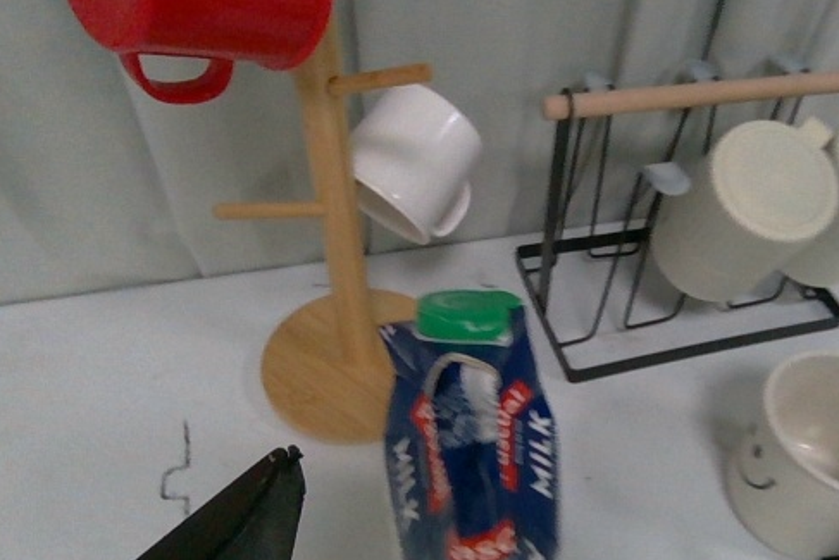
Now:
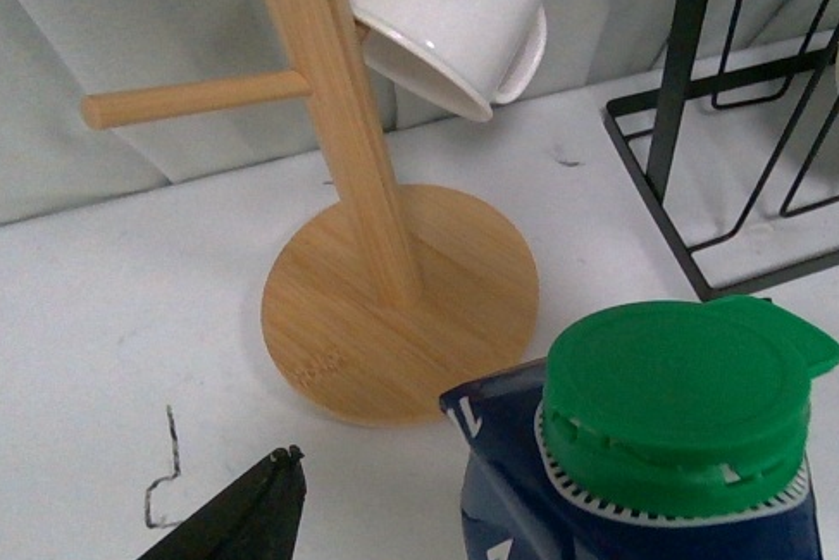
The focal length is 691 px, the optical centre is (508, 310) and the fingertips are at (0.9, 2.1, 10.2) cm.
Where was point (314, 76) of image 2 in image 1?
[329, 206]
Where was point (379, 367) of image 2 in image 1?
[340, 403]
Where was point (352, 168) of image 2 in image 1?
[341, 267]
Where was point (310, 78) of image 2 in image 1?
[327, 207]
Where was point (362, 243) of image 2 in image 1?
[340, 320]
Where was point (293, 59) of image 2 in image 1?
[318, 194]
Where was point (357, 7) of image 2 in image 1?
[357, 173]
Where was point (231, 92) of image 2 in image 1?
[286, 213]
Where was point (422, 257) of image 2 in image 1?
[378, 336]
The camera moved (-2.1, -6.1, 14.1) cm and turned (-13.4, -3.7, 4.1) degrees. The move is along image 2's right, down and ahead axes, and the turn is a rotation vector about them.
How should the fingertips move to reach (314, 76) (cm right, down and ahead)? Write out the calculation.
In image 1: (329, 206)
Lens distortion: small
With the camera's turn undone = (329, 206) rotated by (13.4, 3.7, -4.1) degrees = (353, 47)
Parallax in x = 353 - 314 = 39 px
Pixels from centre = 353 - 508 = -155 px
Depth = (focal length * move right - pixels from centre * move ahead) / parallax = (691 * (-2.1) - (-155) * 14.1) / 39 = (-1451.1 - (-2185.5)) / 39 = 734.4 / 39 = 18.8 cm
Right of the camera = (x - centre x) * depth / focal length = (314 - 508) * 18.8 / 691 = -5.3 cm
Down from the camera = (y - centre y) * depth / focal length = (76 - 310) * 18.8 / 691 = -6.4 cm
From the fingertips = (right, down, depth) - fingertips = (-5.3, -6.4, 18.8) - (0.9, 2.1, 10.2) = (-6.2, -8.5, 8.6) cm
Between the fingers? no
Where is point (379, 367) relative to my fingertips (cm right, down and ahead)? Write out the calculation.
In image 1: (340, 403)
Lens distortion: small
With the camera's turn undone = (340, 403) rotated by (13.4, 3.7, -4.1) degrees = (389, 251)
Parallax in y = 251 - 367 = -116 px
Pixels from centre = 251 - 310 = -59 px
Depth = (focal length * move down - pixels from centre * move ahead) / parallax = (691 * (-6.1) - (-59) * 14.1) / (-116) = (-4215.1 - (-831.9)) / (-116) = -3383.2 / (-116) = 29.2 cm
Right of the camera = (x - centre x) * depth / focal length = (379 - 508) * 29.2 / 691 = -5.5 cm
Down from the camera = (y - centre y) * depth / focal length = (367 - 310) * 29.2 / 691 = 2.4 cm
From the fingertips = (right, down, depth) - fingertips = (-5.5, 2.4, 29.2) - (0.9, 2.1, 10.2) = (-6.4, 0.3, 19.0) cm
Between the fingers? no
